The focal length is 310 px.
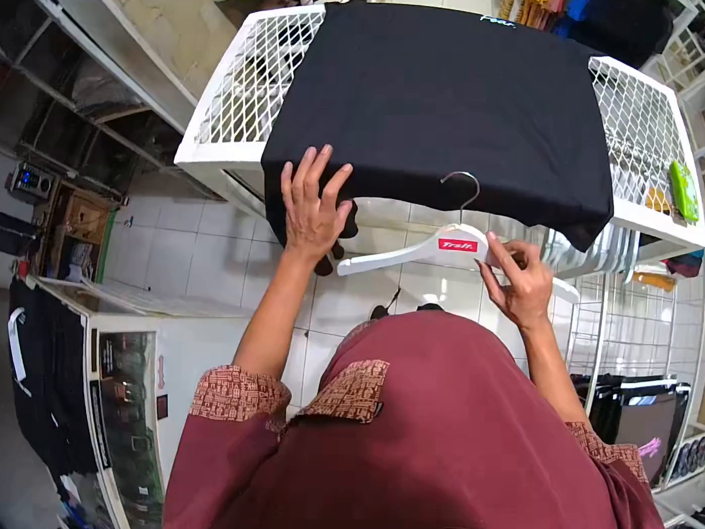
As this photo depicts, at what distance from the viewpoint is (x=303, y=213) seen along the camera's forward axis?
42.5cm

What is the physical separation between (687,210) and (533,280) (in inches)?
12.73

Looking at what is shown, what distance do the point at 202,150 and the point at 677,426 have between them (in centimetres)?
162.7

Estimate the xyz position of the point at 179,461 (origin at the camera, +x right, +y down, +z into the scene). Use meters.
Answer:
(-0.169, 0.175, 0.211)

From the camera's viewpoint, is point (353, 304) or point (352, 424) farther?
point (353, 304)

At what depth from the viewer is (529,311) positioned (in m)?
0.37

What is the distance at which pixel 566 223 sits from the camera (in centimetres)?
36.4

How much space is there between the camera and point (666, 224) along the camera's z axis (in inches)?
12.14

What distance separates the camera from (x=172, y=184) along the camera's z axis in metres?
1.69

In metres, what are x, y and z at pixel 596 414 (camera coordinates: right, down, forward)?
(0.657, 0.426, 0.589)

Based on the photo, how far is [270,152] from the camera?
42.4 centimetres

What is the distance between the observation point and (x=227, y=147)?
1.469ft

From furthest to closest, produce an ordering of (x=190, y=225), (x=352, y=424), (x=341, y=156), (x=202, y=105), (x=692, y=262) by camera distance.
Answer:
(x=190, y=225), (x=692, y=262), (x=202, y=105), (x=341, y=156), (x=352, y=424)

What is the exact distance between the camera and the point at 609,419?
1.712 ft

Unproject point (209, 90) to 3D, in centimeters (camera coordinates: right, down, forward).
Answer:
(-28.3, -32.1, 47.3)

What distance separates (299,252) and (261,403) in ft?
0.72

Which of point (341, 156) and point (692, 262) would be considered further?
point (692, 262)

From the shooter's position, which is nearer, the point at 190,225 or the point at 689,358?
the point at 689,358

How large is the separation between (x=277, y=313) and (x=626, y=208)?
1.795ft

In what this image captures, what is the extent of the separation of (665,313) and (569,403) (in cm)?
268.7

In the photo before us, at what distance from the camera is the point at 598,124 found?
1.107ft

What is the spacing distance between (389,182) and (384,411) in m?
0.28

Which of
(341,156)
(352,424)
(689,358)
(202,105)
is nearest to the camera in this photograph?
(352,424)
